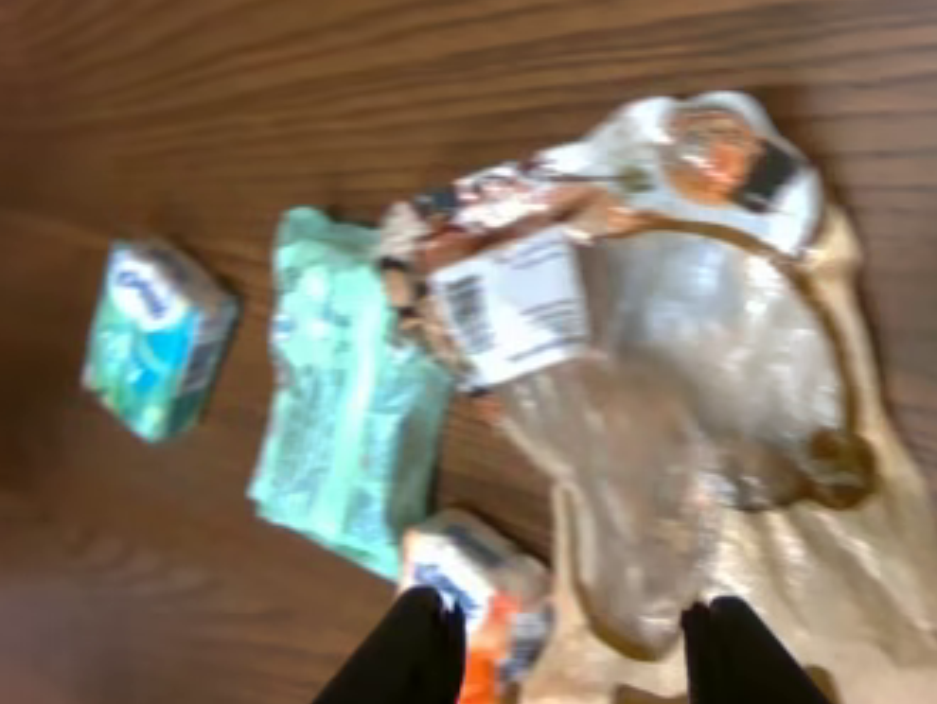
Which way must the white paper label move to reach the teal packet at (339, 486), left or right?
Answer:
Left.
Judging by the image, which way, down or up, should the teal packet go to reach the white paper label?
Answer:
Up.
